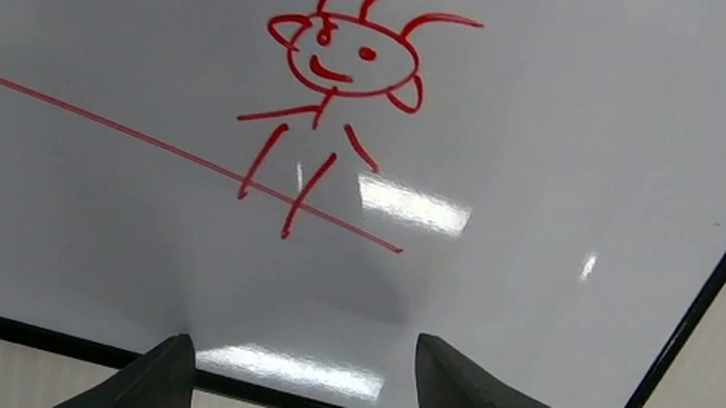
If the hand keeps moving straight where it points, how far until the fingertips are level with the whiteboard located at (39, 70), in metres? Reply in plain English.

Around 0.035 m forward.

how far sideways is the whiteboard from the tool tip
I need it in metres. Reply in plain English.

Estimate: 0.055 m to the left.

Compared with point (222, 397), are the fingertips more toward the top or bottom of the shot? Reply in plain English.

The fingertips are nearer the top of the shot than point (222, 397).

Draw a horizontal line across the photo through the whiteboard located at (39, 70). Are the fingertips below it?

Yes.

